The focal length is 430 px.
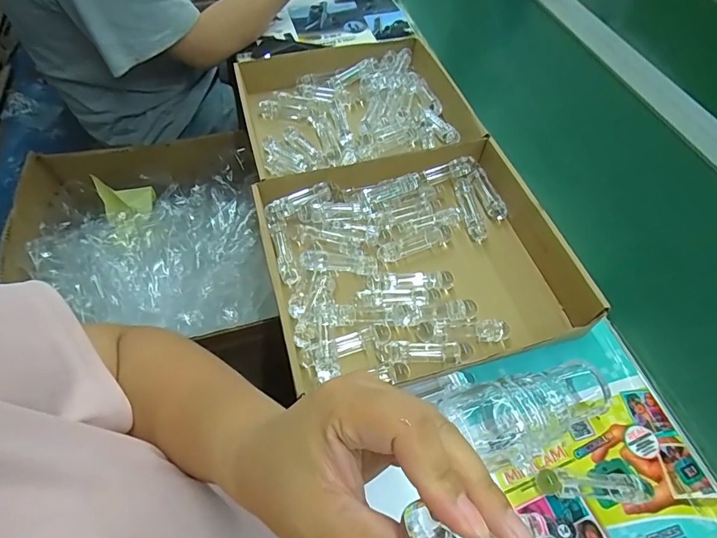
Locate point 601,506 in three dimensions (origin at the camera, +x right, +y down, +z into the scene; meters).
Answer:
(0.213, 0.207, 0.379)

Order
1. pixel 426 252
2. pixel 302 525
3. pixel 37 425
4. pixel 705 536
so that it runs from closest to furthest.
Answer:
pixel 302 525
pixel 37 425
pixel 705 536
pixel 426 252

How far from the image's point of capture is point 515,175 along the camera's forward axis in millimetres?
548

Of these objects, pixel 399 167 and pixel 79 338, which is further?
pixel 399 167

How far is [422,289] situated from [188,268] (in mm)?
380

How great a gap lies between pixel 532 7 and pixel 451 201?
0.652 m

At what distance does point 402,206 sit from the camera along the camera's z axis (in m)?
0.552

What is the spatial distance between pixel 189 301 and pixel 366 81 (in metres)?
0.445

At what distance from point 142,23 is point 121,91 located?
0.224m

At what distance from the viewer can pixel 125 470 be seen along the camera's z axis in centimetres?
23.3

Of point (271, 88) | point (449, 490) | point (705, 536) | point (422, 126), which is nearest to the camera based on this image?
point (449, 490)

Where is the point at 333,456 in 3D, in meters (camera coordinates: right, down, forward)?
(-0.010, 0.075, 0.174)

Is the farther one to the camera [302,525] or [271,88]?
[271,88]

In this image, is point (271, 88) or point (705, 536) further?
point (271, 88)

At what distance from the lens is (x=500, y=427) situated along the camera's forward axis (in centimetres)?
40.5

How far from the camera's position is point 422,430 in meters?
0.154

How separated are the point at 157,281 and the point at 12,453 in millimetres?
521

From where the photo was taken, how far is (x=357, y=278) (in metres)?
0.500

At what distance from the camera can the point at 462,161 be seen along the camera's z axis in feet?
1.876

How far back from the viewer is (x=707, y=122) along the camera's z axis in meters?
0.719

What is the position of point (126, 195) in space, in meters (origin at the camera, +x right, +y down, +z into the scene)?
(-0.411, -0.131, 0.766)

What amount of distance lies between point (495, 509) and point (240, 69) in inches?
27.43

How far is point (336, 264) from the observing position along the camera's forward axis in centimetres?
49.5
